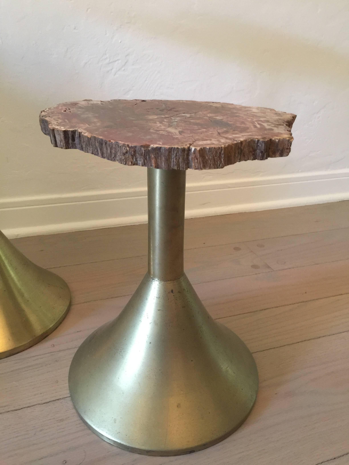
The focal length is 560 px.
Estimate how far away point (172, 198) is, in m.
0.87
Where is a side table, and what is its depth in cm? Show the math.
Location: (165, 315)
Edge pixels: (160, 454), (171, 102)
Span in the image = √((171 − 160)² + (454 − 102)²) = 352 px
Physical span ≈ 55.9 cm
Distance from the camera = focal length × physical span ÷ span in the image = 560 × 55.9 ÷ 352 = 88.9 cm
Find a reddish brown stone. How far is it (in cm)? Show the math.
Location: (170, 131)
Edge pixels: (42, 126), (291, 137)
Span in the image = √((291 − 42)² + (137 − 126)²) = 249 px
Physical span ≈ 34.2 cm
Distance from the camera = focal length × physical span ÷ span in the image = 560 × 34.2 ÷ 249 = 76.9 cm
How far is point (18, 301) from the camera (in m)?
1.09
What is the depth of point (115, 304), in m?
1.19
